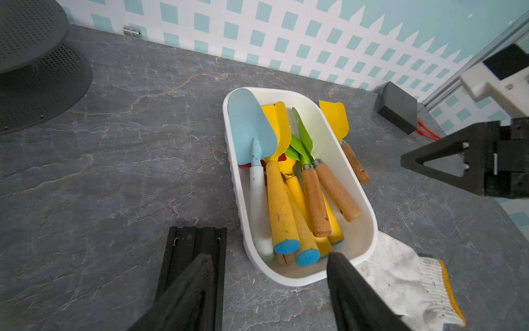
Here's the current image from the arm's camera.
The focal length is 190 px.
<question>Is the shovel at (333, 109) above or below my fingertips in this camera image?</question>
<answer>above</answer>
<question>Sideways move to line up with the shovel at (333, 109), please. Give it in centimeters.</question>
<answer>right by 14.5 cm</answer>
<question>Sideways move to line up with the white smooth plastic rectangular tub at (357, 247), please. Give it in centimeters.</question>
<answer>right by 10.4 cm</answer>
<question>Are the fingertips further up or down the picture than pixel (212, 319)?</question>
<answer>up</answer>
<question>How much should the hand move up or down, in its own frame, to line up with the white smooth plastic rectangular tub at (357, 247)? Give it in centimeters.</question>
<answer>down by 9.2 cm</answer>
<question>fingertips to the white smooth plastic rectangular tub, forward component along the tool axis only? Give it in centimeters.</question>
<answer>8.5 cm</answer>
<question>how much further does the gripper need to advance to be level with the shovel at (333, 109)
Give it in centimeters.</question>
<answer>34.4 cm</answer>
